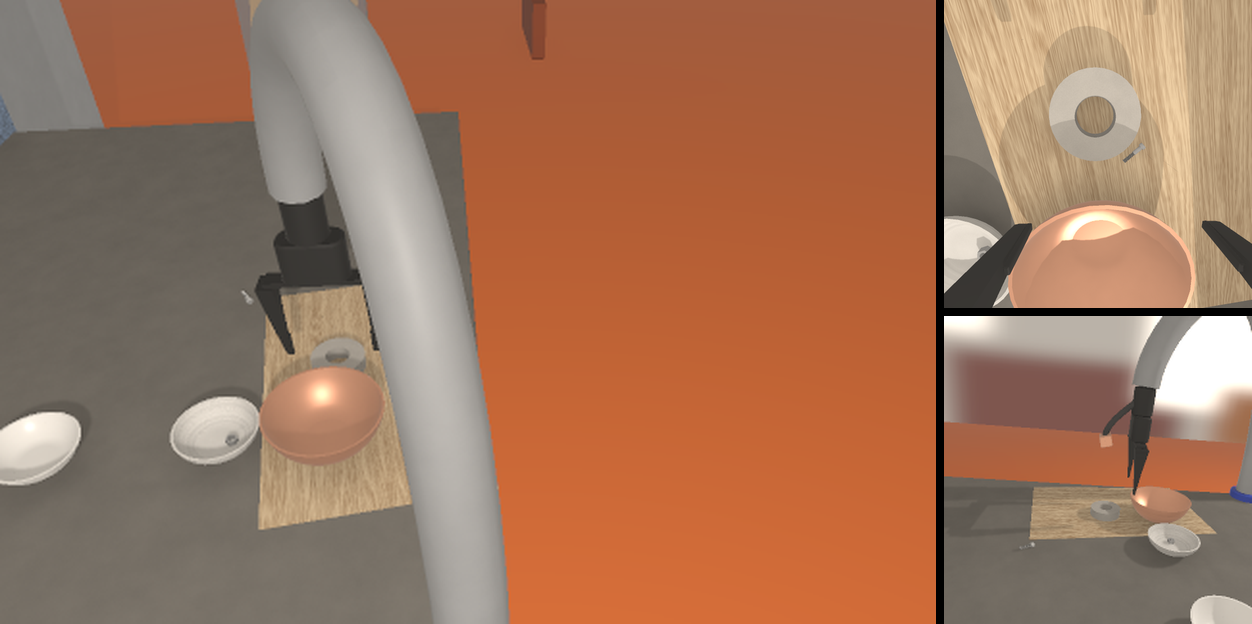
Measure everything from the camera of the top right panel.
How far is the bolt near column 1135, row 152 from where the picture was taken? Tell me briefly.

I'd estimate 17.3 cm.

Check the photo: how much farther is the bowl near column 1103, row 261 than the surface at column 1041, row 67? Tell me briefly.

Just about 4.5 cm.

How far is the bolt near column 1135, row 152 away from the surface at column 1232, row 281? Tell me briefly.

About 19.4 cm apart.

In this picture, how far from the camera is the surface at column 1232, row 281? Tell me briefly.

The camera is 21.9 cm from the surface at column 1232, row 281.

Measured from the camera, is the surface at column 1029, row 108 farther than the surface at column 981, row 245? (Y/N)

N

